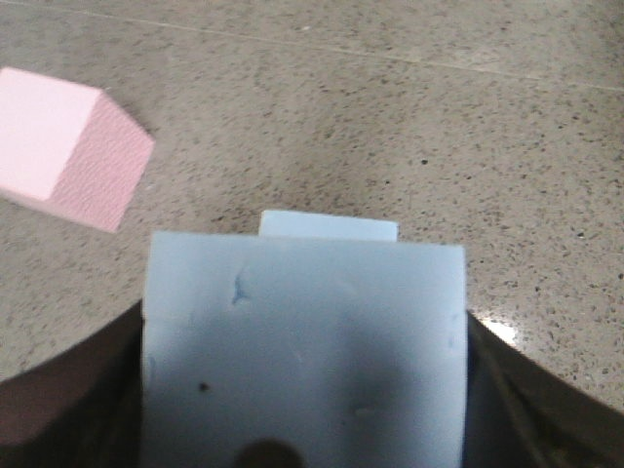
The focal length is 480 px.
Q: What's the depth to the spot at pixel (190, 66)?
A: 30.9 cm.
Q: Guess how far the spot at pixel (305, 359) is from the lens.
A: 8.5 cm.
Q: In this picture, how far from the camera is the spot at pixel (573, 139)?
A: 25.8 cm.
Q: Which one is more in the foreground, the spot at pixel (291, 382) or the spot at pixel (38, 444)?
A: The spot at pixel (38, 444).
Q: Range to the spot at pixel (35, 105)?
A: 24.2 cm.
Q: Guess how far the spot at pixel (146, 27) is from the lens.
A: 32.5 cm.
